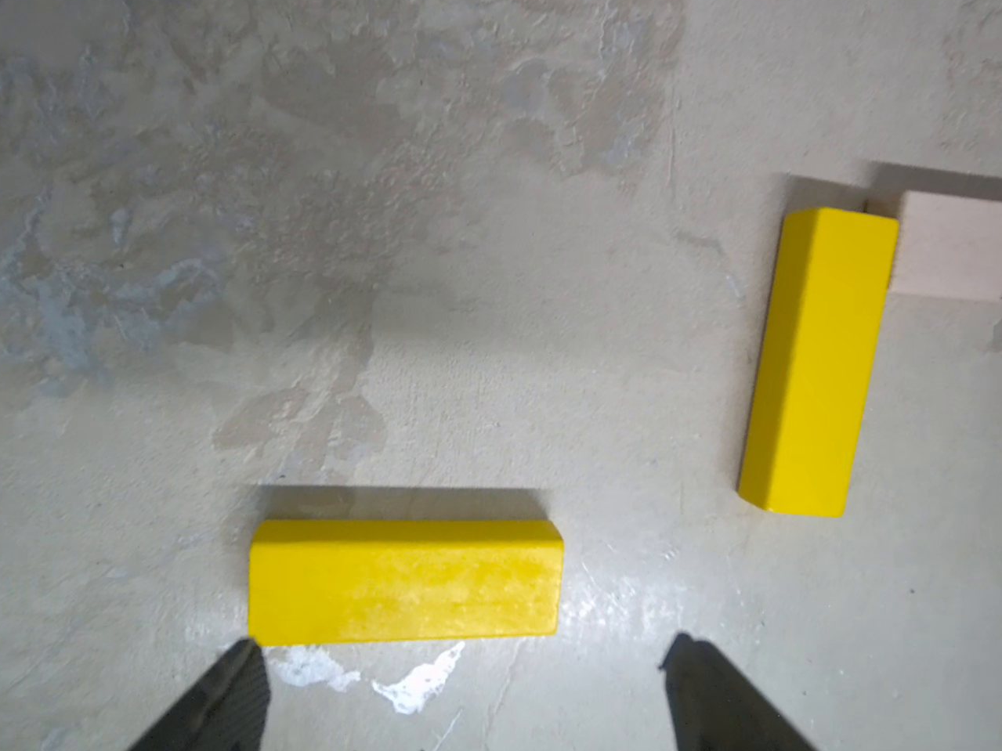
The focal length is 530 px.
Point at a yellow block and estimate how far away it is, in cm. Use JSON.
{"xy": [835, 254], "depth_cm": 16.2}
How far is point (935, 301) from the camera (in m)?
0.188
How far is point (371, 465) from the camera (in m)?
0.163
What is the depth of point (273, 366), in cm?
15.4
